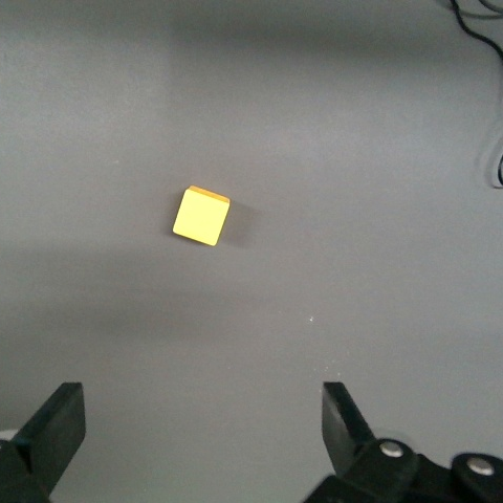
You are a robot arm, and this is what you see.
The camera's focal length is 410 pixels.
The yellow block at 203,210 is roughly 5.0 cm across.
The yellow block at 203,210 sits 44.1 cm from the camera.
